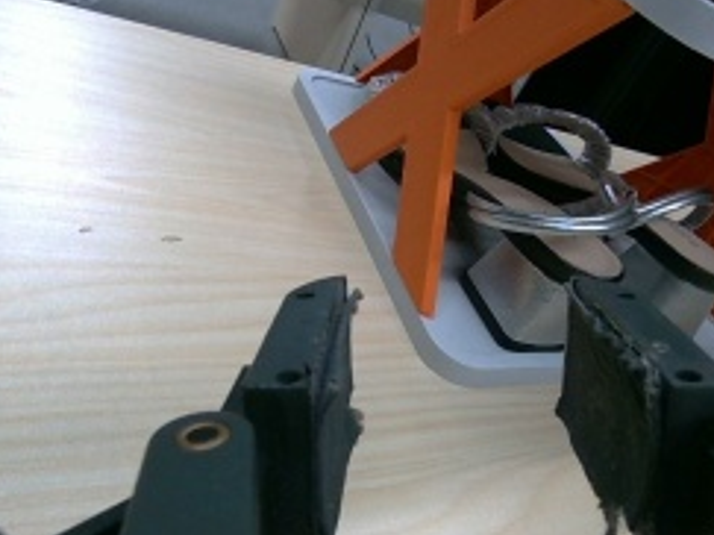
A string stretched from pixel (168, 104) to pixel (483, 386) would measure 9 inches.
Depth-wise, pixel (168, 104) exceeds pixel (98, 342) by 5 inches.
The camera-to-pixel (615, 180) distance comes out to 11 inches.
